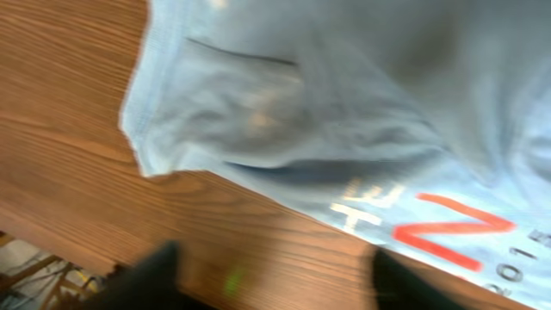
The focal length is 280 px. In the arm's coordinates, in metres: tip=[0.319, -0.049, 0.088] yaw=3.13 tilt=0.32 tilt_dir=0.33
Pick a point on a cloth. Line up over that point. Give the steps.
Cloth: at (362, 106)
Where the gripper would land: (322, 131)
Error right in the picture: about 0.022 m
Error up in the picture: about 0.019 m
Picture right, in the arm's axes = (cos(yaw), sin(yaw)) = (cos(3.13), sin(3.13)) = (-1.000, 0.012)
Picture up, in the arm's axes = (-sin(yaw), cos(yaw)) = (-0.012, -1.000)
Move = error right * picture right + error up * picture up = 0.022 * (-1.000, 0.012) + 0.019 * (-0.012, -1.000) = (-0.022, -0.019) m
Goal = tip + move = (0.319, -0.049) + (-0.022, -0.019) = (0.297, -0.068) m
Distance to move = sqrt((-0.022)^2 + (-0.019)^2) = 0.029 m
Already lined up (within 0.02 m)? 0.029 >= 0.02, so no
